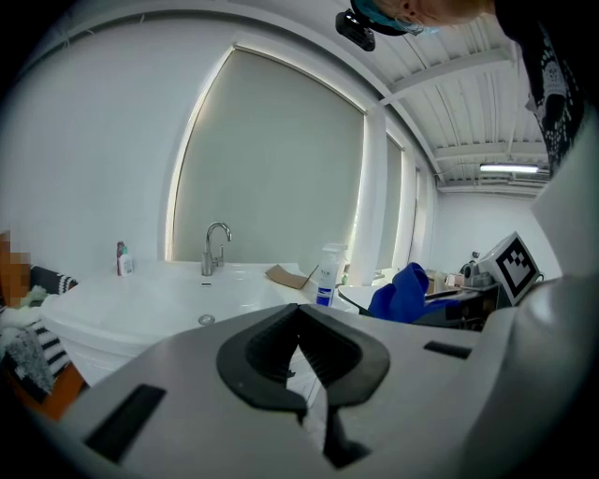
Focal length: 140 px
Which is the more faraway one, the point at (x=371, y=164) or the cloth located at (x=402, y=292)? The point at (x=371, y=164) is the farther one.
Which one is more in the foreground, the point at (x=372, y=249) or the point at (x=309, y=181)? Going with the point at (x=309, y=181).
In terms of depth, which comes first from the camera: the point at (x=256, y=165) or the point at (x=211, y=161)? Should be the point at (x=211, y=161).
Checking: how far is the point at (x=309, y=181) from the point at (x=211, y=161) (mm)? Straight line: 720 mm.
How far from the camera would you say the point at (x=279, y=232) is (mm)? Its depth is about 1017 mm.
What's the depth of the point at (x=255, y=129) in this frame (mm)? 809 mm, roughly.
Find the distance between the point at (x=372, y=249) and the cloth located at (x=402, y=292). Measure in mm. About 1394 mm apart.
